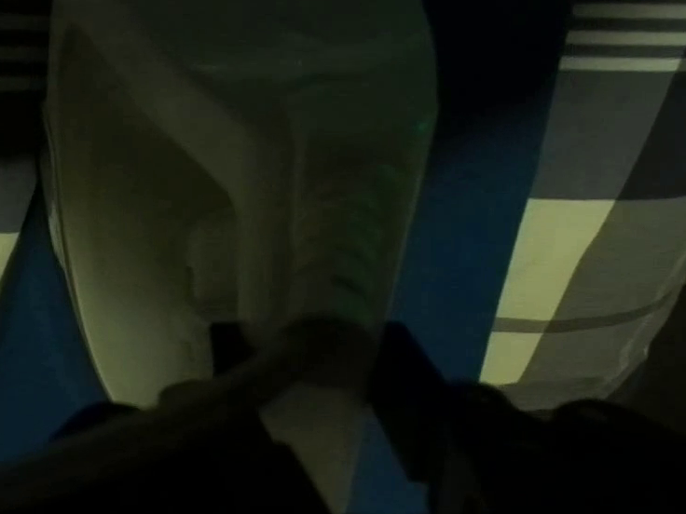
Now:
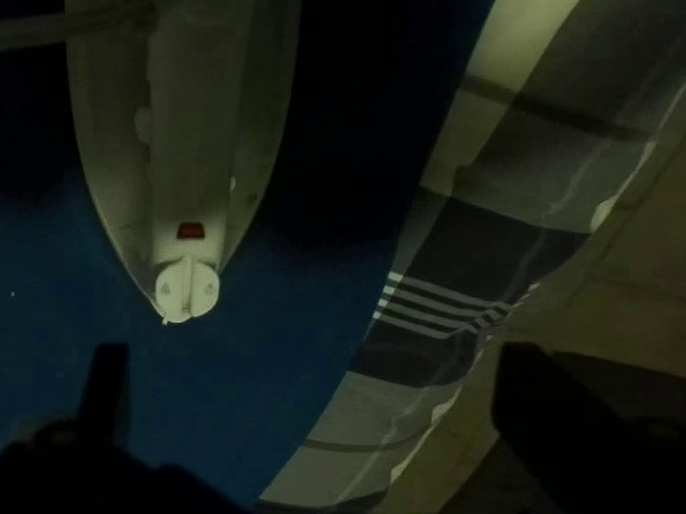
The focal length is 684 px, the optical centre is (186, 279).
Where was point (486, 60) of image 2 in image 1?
[514, 301]
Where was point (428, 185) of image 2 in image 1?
hidden
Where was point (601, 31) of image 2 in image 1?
[625, 249]
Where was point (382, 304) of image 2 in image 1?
hidden
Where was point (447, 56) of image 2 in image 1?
[472, 324]
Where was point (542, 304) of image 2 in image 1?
hidden
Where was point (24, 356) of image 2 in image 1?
out of view
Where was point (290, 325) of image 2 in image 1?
out of view
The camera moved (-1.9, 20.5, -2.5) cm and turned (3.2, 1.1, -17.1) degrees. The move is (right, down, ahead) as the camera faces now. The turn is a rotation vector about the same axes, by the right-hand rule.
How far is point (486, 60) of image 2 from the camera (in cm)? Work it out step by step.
Same point in image 1: (514, 301)
Lens distortion: small
With the camera's turn undone = (514, 301) rotated by (-3.2, -1.1, 17.1) degrees = (474, 432)
Disparity in y = 432 - 60 = 372 px
Pixels from centre = 432 - 279 = 153 px
Depth = (focal length * move down - pixels from centre * move ahead) / disparity = (684 * 20.5 - 153 * (-2.5)) / 372 = (14022 - (-382.5)) / 372 = 14404.5 / 372 = 38.7 cm
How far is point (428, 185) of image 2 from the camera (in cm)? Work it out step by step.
Same point in image 1: hidden, so can't triangulate
Depth ≈ 42.5 cm
